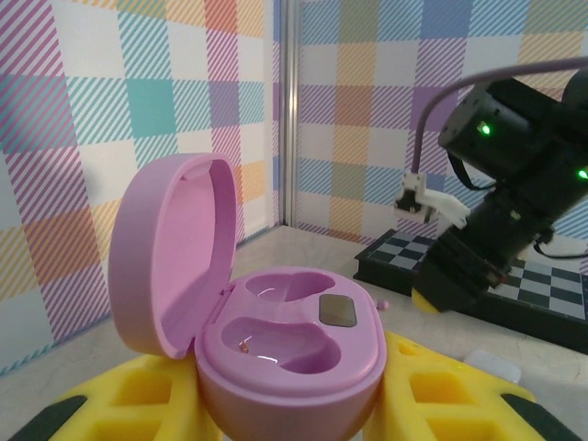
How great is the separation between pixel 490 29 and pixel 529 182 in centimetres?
50.0

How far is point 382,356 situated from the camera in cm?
7.6

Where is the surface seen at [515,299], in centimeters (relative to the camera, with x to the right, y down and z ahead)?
(33.3, 11.5, 52.5)

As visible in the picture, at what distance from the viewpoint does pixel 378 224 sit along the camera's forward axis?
870 mm

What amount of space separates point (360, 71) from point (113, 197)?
0.569m

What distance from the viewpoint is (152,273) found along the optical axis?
2.61 inches

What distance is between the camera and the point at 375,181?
84.2 cm

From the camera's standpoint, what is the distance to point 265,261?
2.399 feet

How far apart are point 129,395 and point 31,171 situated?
48.2 centimetres

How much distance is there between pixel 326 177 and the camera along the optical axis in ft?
2.977

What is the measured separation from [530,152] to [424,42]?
20.80 inches

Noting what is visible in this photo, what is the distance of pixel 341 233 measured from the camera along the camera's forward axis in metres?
0.930

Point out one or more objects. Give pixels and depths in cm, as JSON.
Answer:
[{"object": "purple charging case", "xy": [293, 344], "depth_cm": 8.1}]

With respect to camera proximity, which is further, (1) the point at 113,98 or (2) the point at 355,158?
(2) the point at 355,158

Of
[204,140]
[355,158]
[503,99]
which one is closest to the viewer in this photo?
[503,99]

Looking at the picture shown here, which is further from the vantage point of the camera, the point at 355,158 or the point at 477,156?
the point at 355,158

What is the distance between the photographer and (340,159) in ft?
2.866

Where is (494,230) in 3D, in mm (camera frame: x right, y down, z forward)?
(184, 8, 320)
